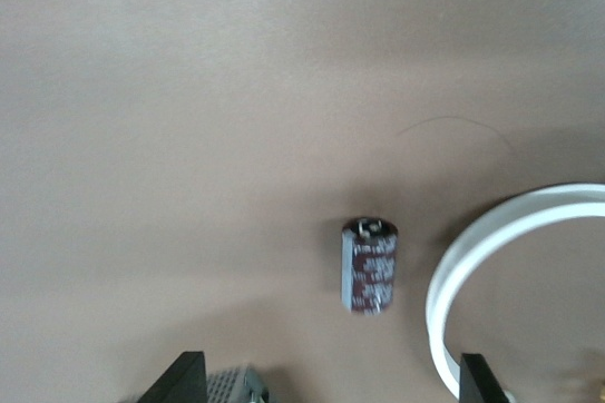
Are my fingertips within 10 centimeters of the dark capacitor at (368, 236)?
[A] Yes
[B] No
[A] Yes
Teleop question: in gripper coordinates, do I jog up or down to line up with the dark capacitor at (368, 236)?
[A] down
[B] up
[B] up
